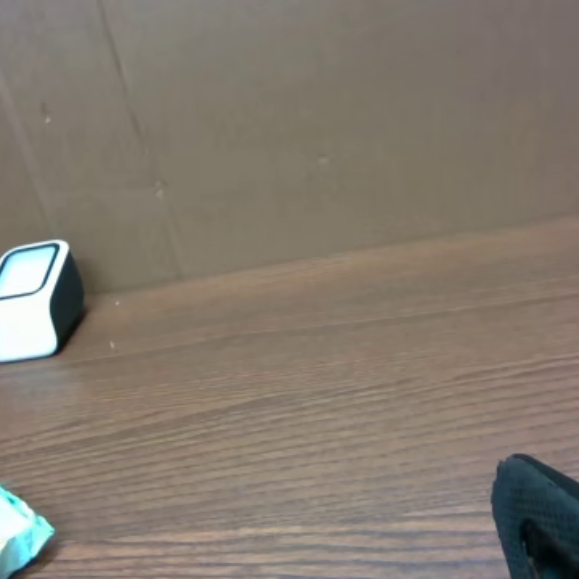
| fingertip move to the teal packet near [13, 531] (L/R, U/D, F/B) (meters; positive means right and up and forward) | (-0.137, -0.185, 0.144) |
